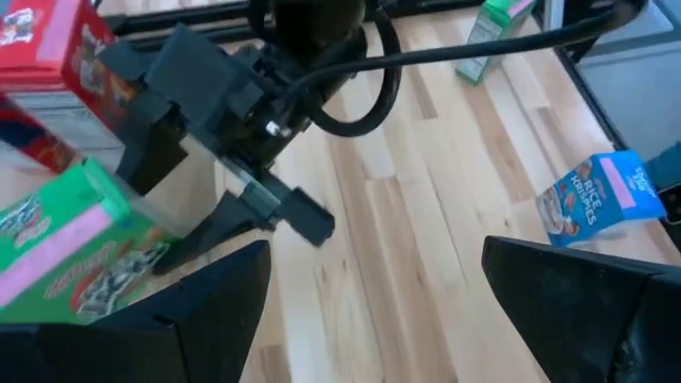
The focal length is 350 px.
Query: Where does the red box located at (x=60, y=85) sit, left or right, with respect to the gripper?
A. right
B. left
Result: B.
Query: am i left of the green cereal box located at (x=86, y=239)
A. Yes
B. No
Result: B.
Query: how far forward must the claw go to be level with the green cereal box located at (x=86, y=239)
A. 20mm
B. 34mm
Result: B.
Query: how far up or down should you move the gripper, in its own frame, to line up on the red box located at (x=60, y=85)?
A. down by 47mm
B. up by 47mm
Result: B.
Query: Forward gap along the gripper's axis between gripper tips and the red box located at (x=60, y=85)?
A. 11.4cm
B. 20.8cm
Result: A.
